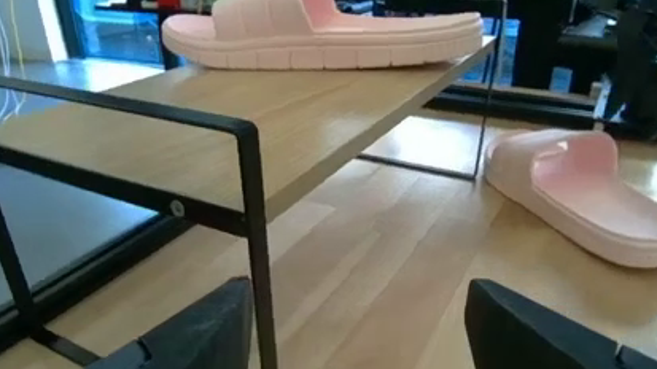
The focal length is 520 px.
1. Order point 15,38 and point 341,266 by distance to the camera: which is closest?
Point 341,266
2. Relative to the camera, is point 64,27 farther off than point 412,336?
Yes
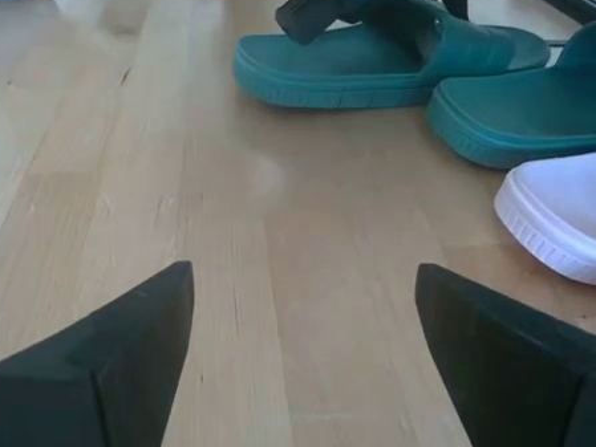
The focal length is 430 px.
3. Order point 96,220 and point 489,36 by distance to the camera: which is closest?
Point 96,220
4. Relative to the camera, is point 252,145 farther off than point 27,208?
Yes
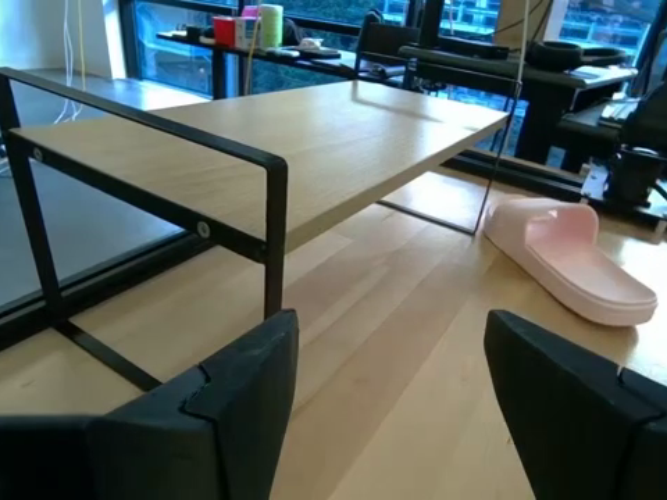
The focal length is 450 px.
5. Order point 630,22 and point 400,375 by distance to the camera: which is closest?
Point 400,375
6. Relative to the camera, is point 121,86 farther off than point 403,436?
Yes
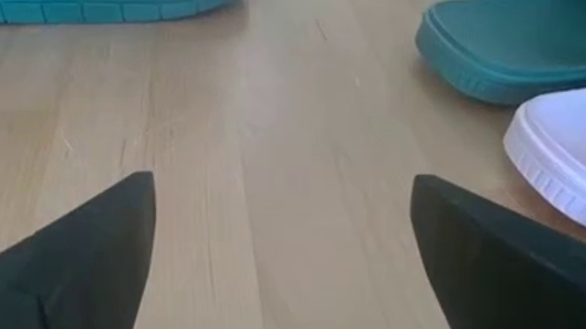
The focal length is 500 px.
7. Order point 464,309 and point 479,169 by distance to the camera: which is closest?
Point 464,309
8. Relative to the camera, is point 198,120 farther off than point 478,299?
Yes
